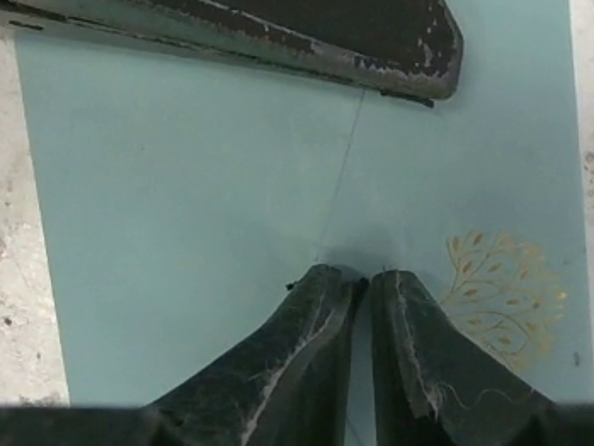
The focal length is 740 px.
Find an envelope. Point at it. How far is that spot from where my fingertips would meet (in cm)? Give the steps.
Where the fingertips would meet: at (359, 285), depth ≈ 14.9 cm
Envelope: at (227, 174), depth ≈ 15.1 cm
Ahead = object depth - fingertip depth = 15.1 - 14.9 = 0.2 cm
Right of the fingertips ≈ -2.7 cm
Down from the fingertips ≈ -2.2 cm
Straight-line distance = sqrt(ahead^2 + right^2 + down^2) = sqrt(0.2^2 + (-2.7)^2 + (-2.2)^2) = 3.5 cm
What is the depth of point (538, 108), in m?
0.149
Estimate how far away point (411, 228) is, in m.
0.152
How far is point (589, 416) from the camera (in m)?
0.034
